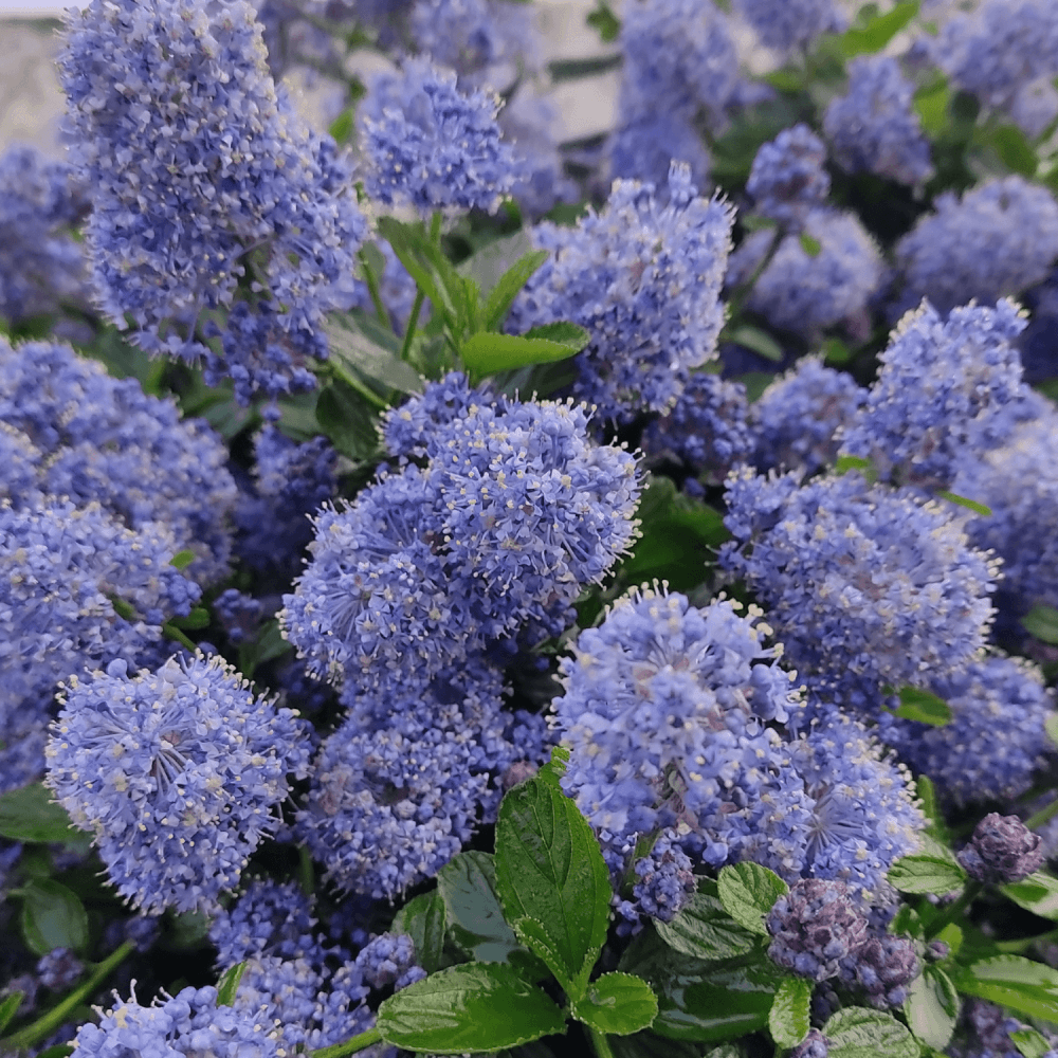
1. How far apart are the rounded flower head seen at (670,719) and the green leaf seen at (552,872) in real space, point to point, in centimetres?
roughly 4.2 cm
2. How long is the green leaf seen at (552,872) in actual size, in centimetres?
roughly 3.2 cm
3. Could you tell me the width of the green leaf seen at (552,872), in centimetres?
roughly 1.6 cm
